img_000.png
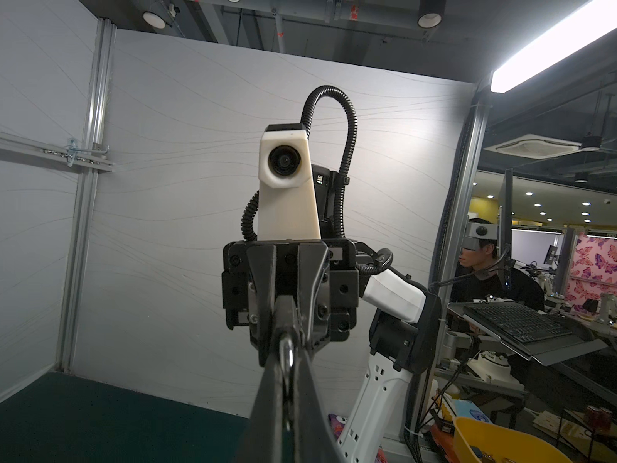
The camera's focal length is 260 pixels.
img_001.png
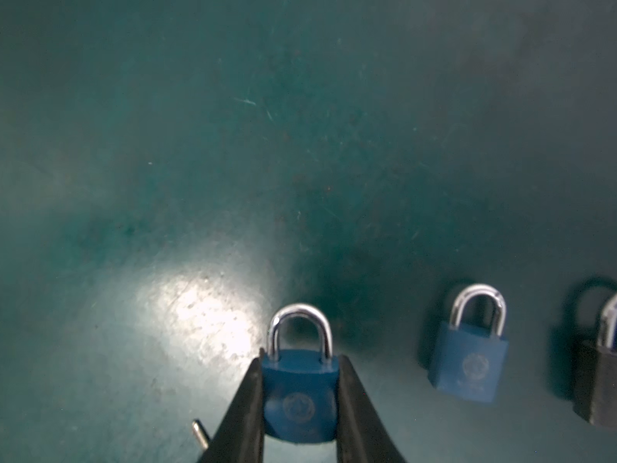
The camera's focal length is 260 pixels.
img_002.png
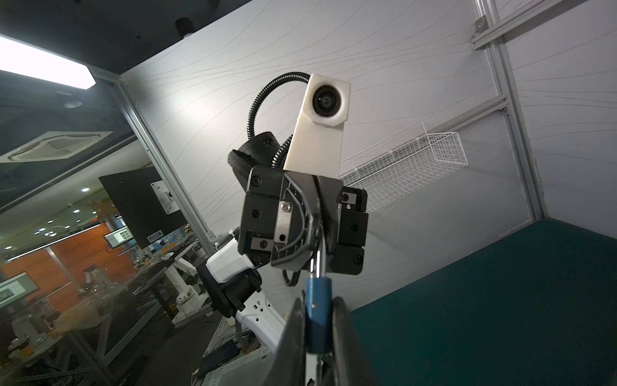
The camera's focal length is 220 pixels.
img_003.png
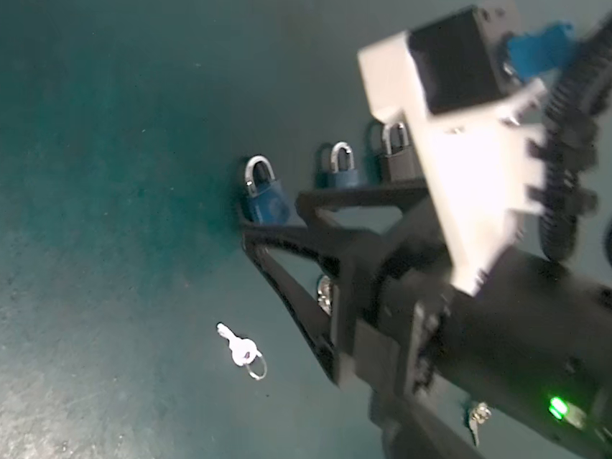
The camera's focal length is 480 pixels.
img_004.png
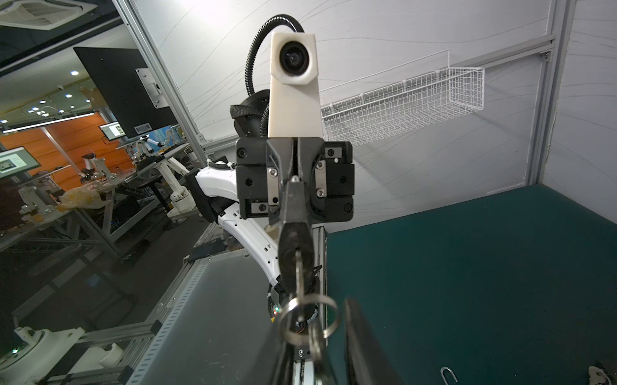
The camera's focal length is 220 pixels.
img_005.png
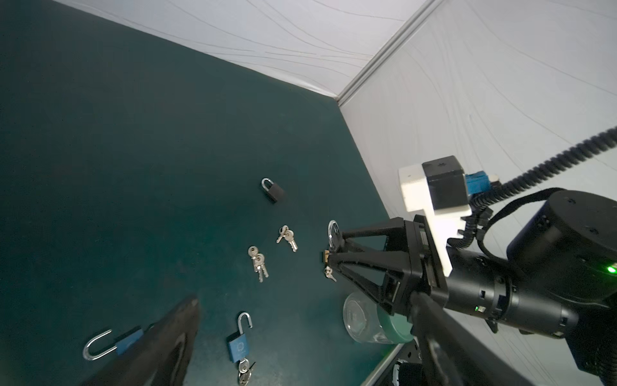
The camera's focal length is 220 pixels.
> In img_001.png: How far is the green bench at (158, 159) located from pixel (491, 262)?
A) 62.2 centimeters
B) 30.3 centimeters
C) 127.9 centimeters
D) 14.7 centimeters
D
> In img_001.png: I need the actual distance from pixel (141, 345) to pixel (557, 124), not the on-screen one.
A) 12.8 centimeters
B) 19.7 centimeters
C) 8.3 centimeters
B
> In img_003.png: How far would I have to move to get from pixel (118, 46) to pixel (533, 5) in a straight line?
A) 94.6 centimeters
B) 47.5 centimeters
B
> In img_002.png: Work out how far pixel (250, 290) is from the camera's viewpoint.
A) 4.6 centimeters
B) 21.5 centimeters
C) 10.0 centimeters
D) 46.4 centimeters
D
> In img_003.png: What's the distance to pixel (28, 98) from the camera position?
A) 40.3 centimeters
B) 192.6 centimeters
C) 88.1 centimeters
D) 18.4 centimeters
D
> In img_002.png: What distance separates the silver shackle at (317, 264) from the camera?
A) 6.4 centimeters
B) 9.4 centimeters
B
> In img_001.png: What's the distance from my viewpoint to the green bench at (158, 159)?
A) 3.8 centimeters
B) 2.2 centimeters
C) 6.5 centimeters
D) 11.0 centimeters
D
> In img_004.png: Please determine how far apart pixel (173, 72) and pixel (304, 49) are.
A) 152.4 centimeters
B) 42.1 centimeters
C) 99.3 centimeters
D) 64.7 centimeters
D
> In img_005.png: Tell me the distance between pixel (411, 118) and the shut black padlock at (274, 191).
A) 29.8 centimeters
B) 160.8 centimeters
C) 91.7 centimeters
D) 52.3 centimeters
D
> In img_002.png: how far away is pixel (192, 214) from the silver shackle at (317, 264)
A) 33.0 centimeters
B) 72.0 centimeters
B
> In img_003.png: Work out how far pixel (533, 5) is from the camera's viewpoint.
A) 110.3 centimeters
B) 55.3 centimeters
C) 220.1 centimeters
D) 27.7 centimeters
B
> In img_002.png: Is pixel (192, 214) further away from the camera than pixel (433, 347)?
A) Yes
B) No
A
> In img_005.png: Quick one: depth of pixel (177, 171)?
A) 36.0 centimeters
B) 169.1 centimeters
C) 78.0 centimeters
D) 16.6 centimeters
A
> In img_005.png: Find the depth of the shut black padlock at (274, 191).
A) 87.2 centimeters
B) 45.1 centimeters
B
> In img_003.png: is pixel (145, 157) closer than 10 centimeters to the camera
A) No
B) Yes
A
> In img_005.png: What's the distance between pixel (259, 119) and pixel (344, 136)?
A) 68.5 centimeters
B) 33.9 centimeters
B
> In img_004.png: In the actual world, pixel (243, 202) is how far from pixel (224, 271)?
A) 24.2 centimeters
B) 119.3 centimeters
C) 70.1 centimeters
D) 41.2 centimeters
C
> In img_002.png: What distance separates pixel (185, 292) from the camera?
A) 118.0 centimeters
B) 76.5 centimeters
A
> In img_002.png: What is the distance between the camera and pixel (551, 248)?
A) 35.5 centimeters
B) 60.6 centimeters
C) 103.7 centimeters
B
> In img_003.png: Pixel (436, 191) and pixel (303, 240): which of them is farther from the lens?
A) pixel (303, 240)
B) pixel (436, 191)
A
